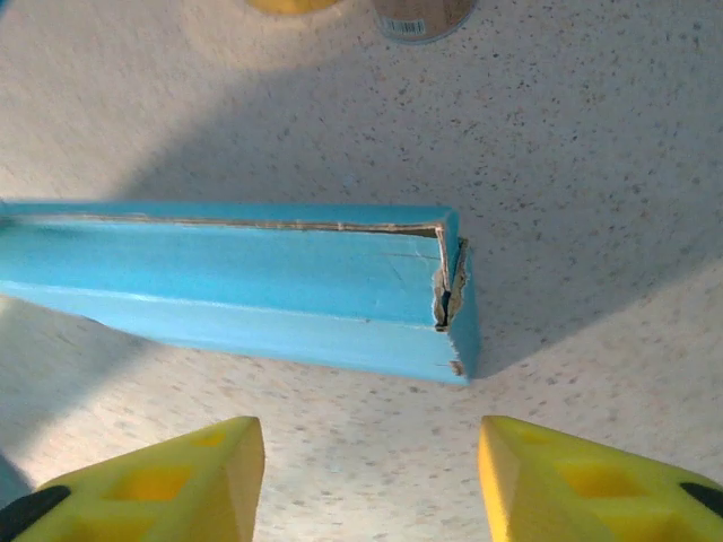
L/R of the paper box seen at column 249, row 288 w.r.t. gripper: Left
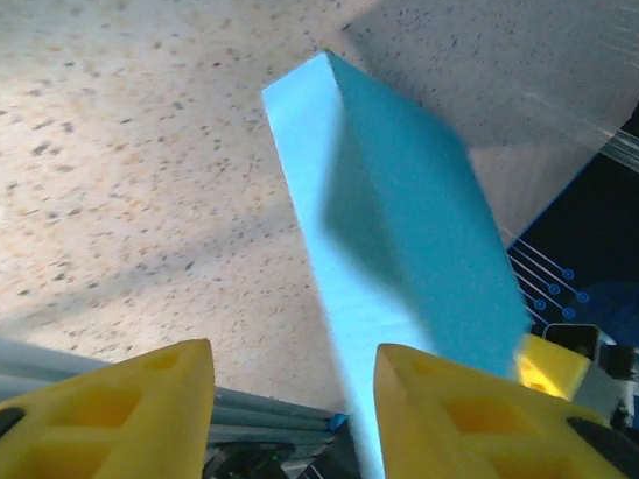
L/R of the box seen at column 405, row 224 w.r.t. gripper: Right
